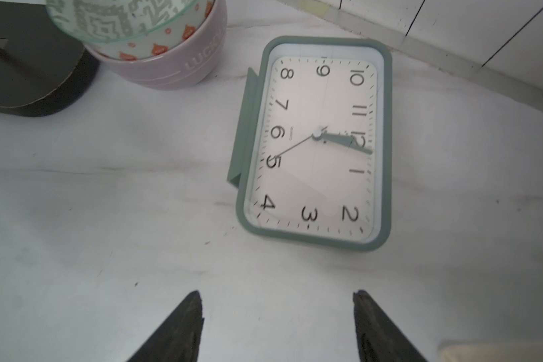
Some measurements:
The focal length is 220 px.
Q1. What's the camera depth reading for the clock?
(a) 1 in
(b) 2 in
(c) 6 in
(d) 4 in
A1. (c)

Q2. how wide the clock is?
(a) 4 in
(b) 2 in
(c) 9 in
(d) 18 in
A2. (a)

